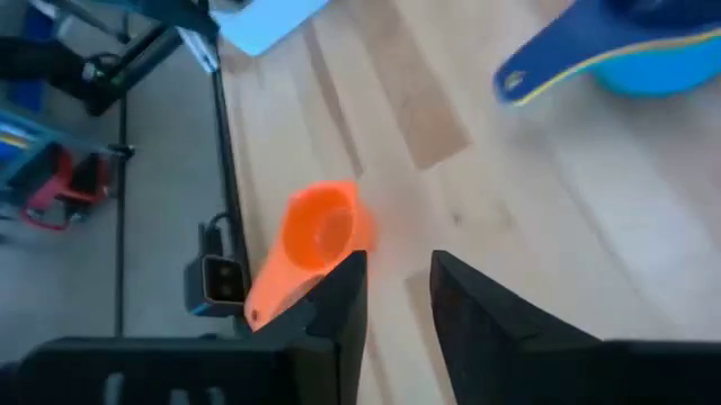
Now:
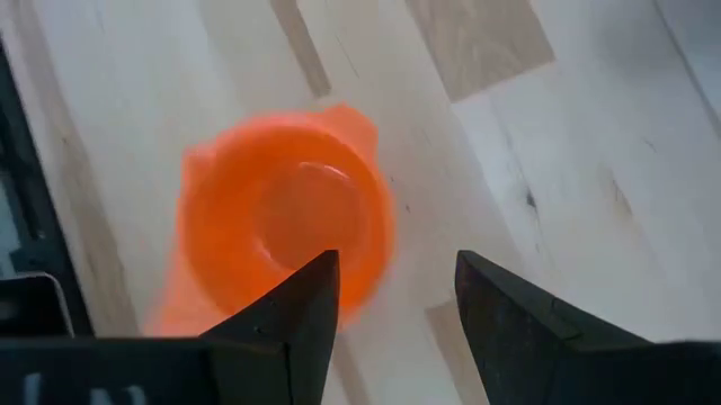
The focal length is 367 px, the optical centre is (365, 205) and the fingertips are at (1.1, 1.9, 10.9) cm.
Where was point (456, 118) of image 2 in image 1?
[421, 179]
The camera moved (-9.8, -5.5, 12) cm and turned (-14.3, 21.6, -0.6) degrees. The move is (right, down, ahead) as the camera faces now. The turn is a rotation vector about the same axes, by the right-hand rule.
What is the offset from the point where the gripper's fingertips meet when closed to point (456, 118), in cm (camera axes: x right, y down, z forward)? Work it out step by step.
Same point in image 1: (421, 179)
Lens distortion: small
Corrected for the turn = (421, 179) rotated by (14.3, -21.6, 0.6) degrees = (280, 81)
Parallax in x = 280 - 456 = -176 px
Pixels from centre = 280 - 365 = -85 px
Depth = (focal length * move right - pixels from centre * move ahead) / parallax = (367 * (-9.8) - (-85) * 12) / (-176) = (-3596.6 - (-1020)) / (-176) = -2576.6 / (-176) = 14.6 cm
Right of the camera = (x - centre x) * depth / focal length = (456 - 365) * 14.6 / 367 = 3.6 cm
Down from the camera = (y - centre y) * depth / focal length = (118 - 205) * 14.6 / 367 = -3.5 cm
Offset = (right, down, depth) - fingertips = (3.6, -3.5, 14.6) - (1.1, 1.9, 10.9) = (2.5, -5.4, 3.7) cm
Between the fingers? no
